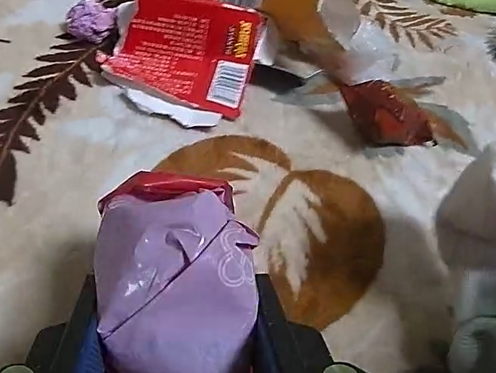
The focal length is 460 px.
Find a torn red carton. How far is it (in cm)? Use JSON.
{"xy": [183, 47], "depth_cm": 27.6}
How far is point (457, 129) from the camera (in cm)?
29.3
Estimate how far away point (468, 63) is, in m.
0.354
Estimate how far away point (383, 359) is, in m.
0.156
